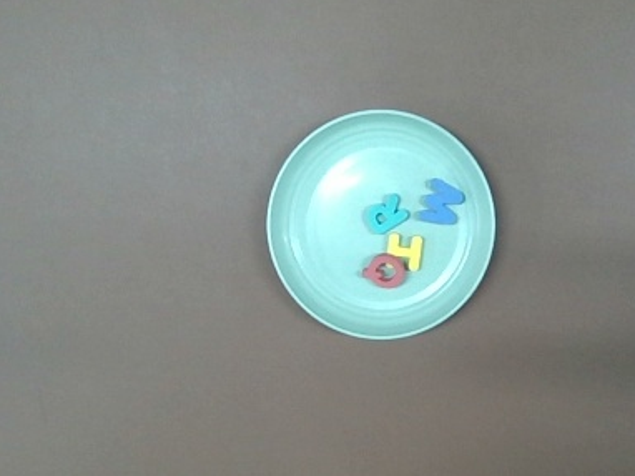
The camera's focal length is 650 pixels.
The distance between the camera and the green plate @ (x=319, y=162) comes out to 58.0 cm.
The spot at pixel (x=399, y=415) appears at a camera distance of 59.9 cm.
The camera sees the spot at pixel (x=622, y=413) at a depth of 56.9 cm.
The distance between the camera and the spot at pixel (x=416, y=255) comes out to 57.5 cm.
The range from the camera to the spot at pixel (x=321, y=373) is 60.7 cm.
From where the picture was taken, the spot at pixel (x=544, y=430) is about 58.0 cm away.
